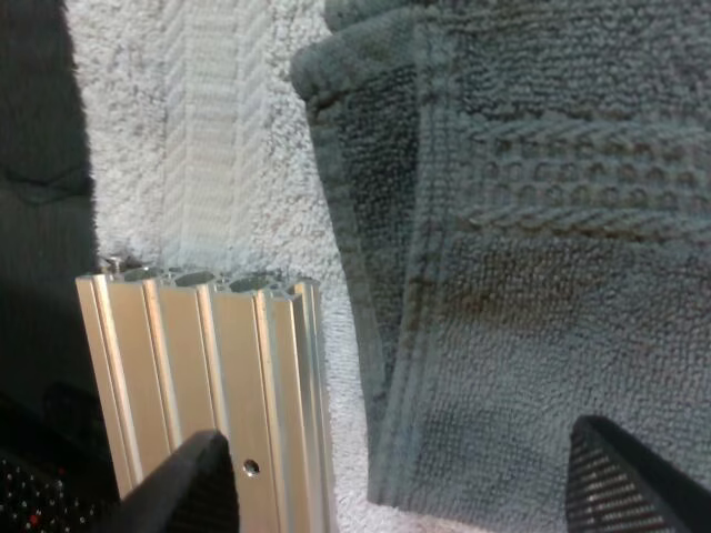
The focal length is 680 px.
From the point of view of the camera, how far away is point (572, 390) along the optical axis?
16.3 centimetres

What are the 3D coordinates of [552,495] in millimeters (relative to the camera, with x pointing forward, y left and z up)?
(172, -46, -55)

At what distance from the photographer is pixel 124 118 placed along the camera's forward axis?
20.9 centimetres

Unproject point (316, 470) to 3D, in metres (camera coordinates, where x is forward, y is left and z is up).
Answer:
(0.225, 0.018, -0.063)

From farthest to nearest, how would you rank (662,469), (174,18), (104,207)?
(104,207)
(174,18)
(662,469)

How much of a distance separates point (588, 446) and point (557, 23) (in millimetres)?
83

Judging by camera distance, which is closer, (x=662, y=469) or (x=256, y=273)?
(x=662, y=469)

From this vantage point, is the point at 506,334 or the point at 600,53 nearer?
the point at 600,53

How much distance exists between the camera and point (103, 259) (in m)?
0.233

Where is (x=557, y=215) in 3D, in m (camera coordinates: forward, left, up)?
(0.146, -0.040, 0.014)

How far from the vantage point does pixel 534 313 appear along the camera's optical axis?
0.158 meters

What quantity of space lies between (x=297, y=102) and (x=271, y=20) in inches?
0.86

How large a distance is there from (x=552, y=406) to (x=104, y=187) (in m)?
0.155

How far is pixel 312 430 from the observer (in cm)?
21.9

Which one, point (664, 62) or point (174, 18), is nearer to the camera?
point (664, 62)

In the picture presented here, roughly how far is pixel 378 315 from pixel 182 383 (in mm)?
80

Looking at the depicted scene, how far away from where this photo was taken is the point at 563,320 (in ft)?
0.515

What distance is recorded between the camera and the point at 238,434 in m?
0.222

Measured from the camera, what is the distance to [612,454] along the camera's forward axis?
89mm

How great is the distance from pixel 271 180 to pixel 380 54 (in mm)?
59

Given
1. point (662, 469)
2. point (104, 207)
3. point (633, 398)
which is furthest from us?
point (104, 207)

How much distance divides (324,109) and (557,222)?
0.198 ft

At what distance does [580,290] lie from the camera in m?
0.152
